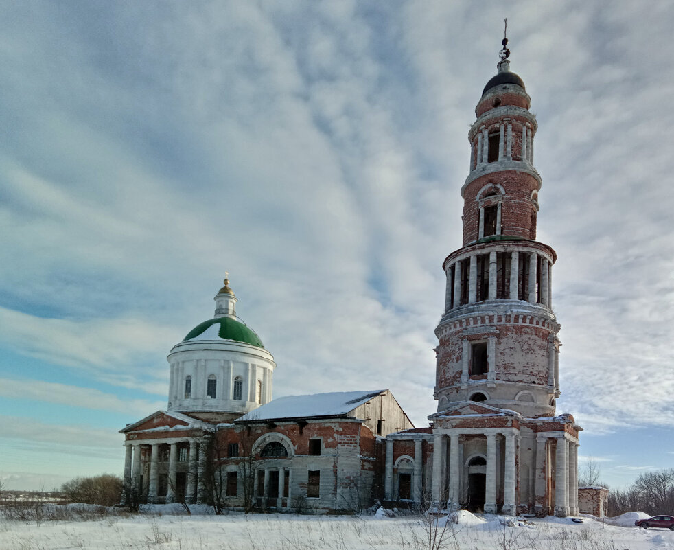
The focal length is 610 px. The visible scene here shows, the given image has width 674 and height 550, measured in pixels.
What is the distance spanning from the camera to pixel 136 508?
31.3 m

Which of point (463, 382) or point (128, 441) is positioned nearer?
point (463, 382)

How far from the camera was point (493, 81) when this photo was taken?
39.6 m

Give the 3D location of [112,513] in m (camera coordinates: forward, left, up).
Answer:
(29.95, 11.08, -11.77)

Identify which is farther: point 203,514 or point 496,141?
point 496,141

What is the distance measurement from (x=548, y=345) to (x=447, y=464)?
8788mm

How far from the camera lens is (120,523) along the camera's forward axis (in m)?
23.0

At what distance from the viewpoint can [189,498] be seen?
128 ft

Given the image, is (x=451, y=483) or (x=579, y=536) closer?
(x=579, y=536)

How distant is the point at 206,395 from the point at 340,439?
51.4ft

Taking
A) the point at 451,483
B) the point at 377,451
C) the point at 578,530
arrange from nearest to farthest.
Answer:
the point at 578,530
the point at 451,483
the point at 377,451

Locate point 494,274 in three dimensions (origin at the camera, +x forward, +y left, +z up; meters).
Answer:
(34.47, -8.96, 0.04)

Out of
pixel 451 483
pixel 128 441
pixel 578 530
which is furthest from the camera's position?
pixel 128 441

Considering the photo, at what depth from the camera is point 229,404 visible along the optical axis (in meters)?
46.5

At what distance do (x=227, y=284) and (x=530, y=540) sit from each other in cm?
3841

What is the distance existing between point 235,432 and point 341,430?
861 cm

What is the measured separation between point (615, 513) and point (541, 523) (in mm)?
49542

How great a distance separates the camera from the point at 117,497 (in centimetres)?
4203

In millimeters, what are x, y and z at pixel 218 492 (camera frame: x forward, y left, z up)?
(34281, 6697, -12308)

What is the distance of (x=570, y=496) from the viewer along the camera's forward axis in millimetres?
31078

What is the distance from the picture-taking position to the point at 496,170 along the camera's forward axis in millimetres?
36969

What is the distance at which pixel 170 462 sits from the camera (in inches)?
1624

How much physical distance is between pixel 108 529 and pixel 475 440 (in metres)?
18.5
